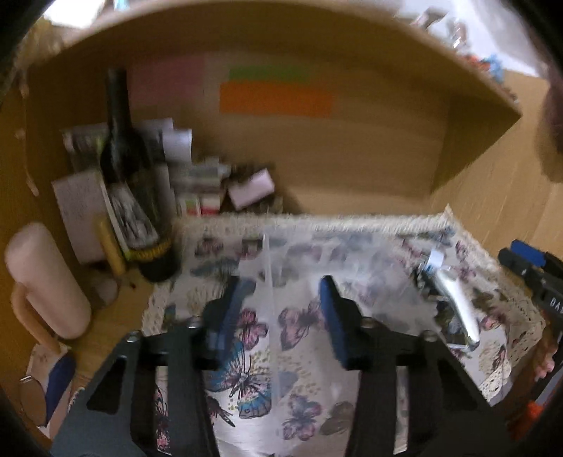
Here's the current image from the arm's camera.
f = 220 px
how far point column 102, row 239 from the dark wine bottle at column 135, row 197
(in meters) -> 0.123 meters
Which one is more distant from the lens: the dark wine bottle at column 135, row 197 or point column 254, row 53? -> point column 254, row 53
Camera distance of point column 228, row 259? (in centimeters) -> 31.5 centimeters
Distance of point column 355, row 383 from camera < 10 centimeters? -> nope
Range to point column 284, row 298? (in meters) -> 0.268 meters
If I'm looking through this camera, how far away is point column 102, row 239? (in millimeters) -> 242 millimeters
